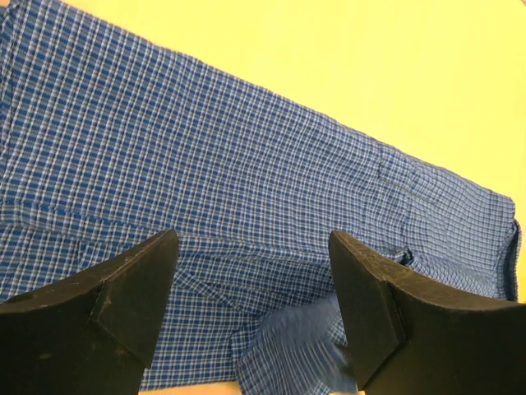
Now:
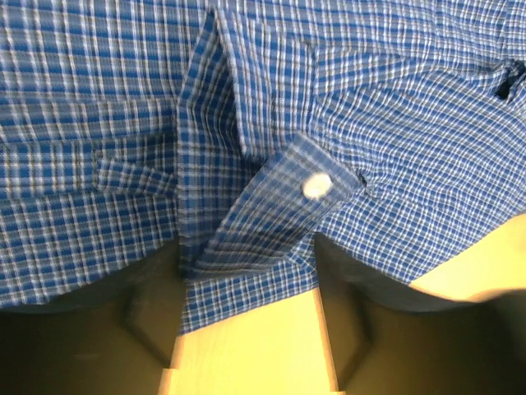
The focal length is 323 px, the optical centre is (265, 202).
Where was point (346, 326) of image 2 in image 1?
on the gripper
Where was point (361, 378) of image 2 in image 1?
on the gripper
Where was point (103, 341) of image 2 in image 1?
on the gripper
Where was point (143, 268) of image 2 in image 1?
on the gripper
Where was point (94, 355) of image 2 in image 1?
on the gripper
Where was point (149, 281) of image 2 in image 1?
on the gripper
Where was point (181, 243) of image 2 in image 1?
on the gripper
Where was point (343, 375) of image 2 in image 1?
on the gripper
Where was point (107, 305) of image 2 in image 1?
on the gripper
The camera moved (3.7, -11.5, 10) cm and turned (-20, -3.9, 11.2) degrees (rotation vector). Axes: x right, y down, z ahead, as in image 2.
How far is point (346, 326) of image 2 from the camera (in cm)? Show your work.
Match in image 1: it moves with the camera, so can't triangulate
Estimated depth ≈ 8.2 cm
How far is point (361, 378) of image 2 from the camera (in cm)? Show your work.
Match in image 1: it moves with the camera, so can't triangulate
Estimated depth ≈ 7.4 cm
